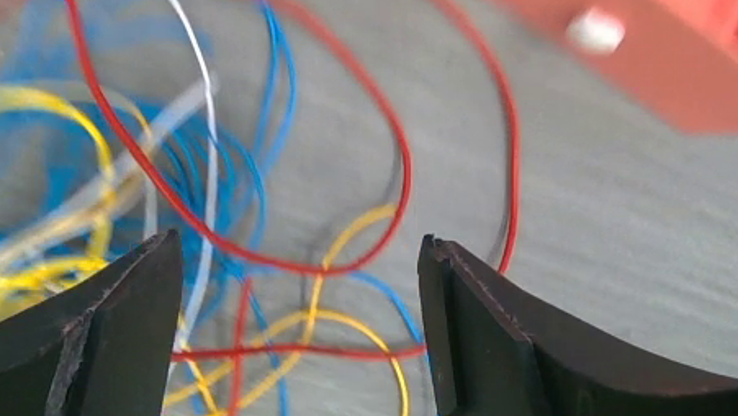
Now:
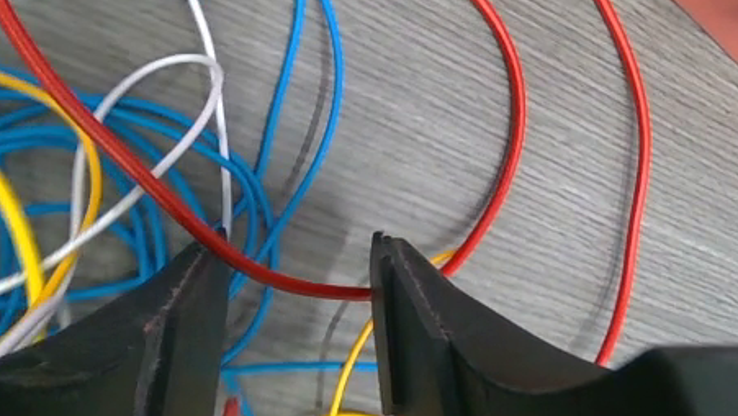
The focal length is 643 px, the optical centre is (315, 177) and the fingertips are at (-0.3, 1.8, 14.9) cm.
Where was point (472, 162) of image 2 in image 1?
[396, 139]
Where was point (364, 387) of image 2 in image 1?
[335, 295]
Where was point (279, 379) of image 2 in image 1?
[272, 280]
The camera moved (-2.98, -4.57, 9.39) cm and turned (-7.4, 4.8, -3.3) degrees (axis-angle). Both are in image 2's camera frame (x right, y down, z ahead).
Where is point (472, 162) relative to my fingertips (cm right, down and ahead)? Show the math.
Match in image 1: (396, 139)
Lens distortion: small
Corrected for the turn = (396, 139) rotated by (7.4, -4.8, 3.3) degrees = (347, 58)
Parallax in x = 347 - 472 = -125 px
Pixels from centre = 347 - 315 = 32 px
Depth = (focal length · move right - pixels from centre · move ahead) / parallax = (643 · (-2.98) - 32 · 9.39) / (-125) = (-1916.14 - 300.48) / (-125) = -2216.62 / (-125) = 17.7 cm
Right of the camera = (x - centre x) · depth / focal length = (472 - 315) · 17.7 / 643 = 4.3 cm
Down from the camera = (y - centre y) · depth / focal length = (162 - 177) · 17.7 / 643 = -0.4 cm
Offset = (right, down, depth) - fingertips = (4.3, -0.4, 17.7) - (-0.3, 1.8, 14.9) = (4.6, -2.2, 2.8) cm
If I closed now, would that point be between the fingertips? no
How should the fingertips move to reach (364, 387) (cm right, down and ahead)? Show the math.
Match in image 1: (335, 295)
Lens distortion: small
Corrected for the turn = (335, 295) rotated by (7.4, -4.8, 3.3) degrees = (277, 210)
Parallax in y = 210 - 387 = -177 px
Pixels from centre = 210 - 177 = 33 px
Depth = (focal length · move down - pixels from centre · move ahead) / parallax = (643 · (-4.57) - 33 · 9.39) / (-177) = (-2938.51 - 309.87) / (-177) = -3248.38 / (-177) = 18.4 cm
Right of the camera = (x - centre x) · depth / focal length = (364 - 315) · 18.4 / 643 = 1.4 cm
Down from the camera = (y - centre y) · depth / focal length = (387 - 177) · 18.4 / 643 = 6.0 cm
Offset = (right, down, depth) - fingertips = (1.4, 6.0, 18.4) - (-0.3, 1.8, 14.9) = (1.7, 4.2, 3.5) cm
If I closed now, would that point be between the fingertips? no
